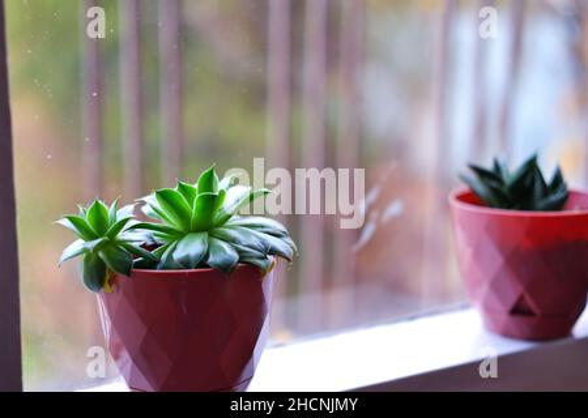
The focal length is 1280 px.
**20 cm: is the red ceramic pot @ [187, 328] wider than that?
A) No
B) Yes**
A)

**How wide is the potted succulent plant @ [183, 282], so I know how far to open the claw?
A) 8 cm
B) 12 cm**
B)

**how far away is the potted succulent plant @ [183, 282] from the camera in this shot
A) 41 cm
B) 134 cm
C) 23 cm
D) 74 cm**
D)

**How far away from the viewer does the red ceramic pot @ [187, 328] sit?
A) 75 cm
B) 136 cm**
A)

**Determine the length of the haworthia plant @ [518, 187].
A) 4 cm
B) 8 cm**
B)

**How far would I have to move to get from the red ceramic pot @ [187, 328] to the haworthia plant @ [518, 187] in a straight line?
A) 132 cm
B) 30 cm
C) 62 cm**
B)

